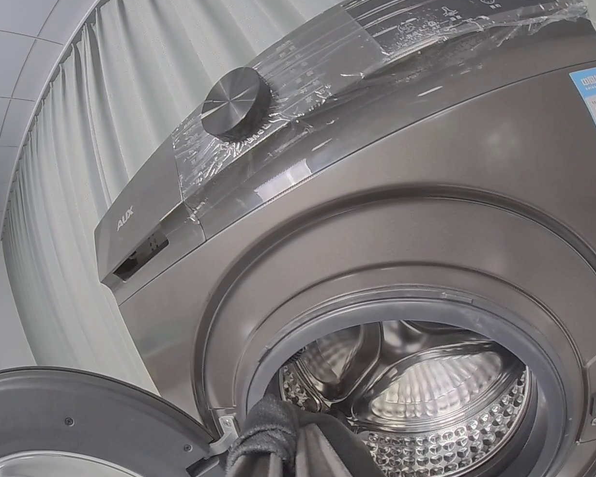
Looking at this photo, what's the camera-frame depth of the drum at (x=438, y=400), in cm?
40.0 cm from the camera.

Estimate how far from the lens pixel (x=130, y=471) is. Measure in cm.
Depth: 15.3 cm.

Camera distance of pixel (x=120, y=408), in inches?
About 7.0 in.

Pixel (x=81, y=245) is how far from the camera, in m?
I'd estimate 1.179 m.

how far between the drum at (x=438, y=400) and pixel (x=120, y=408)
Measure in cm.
Somewhere around 54.0 cm.

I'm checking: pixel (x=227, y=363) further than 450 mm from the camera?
No.

